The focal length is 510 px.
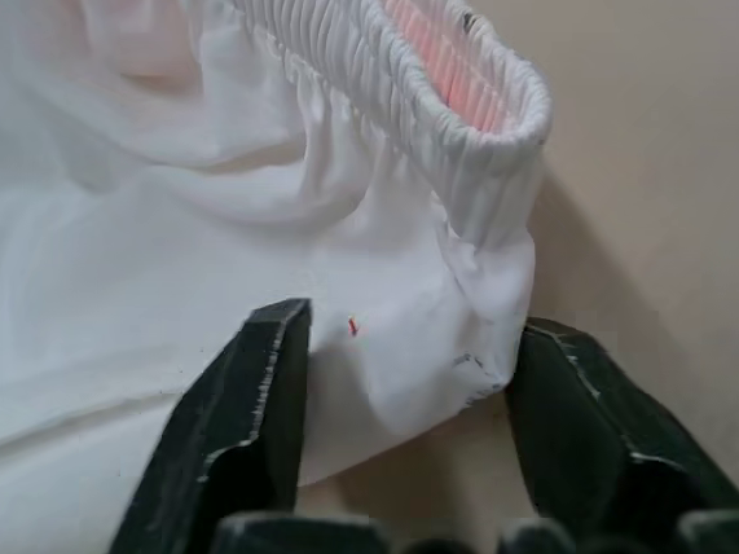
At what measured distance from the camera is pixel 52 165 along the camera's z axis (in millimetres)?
179

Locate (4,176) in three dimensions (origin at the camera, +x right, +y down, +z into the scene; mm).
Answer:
(-133, -37, 185)

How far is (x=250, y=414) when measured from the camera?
6.3 centimetres

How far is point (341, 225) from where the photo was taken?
0.390 ft

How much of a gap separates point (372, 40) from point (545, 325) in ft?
0.191

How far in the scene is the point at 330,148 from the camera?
11.9cm

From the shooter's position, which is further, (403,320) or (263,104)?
(263,104)

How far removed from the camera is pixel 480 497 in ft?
0.307

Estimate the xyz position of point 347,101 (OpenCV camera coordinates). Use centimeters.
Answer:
(-0.5, -3.8, 11.4)

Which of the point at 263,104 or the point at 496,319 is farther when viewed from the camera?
the point at 263,104

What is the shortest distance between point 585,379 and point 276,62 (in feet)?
0.340

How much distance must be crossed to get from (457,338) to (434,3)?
0.057 metres

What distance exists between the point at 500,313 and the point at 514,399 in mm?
15

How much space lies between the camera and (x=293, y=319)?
0.083m

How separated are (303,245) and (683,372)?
0.273 feet

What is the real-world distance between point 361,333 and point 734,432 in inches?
2.66

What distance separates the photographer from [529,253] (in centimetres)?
8.4

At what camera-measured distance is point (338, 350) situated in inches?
3.75

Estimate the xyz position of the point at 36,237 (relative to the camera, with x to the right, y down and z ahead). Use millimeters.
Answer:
(-109, -13, 166)

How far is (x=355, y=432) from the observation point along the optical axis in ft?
0.307
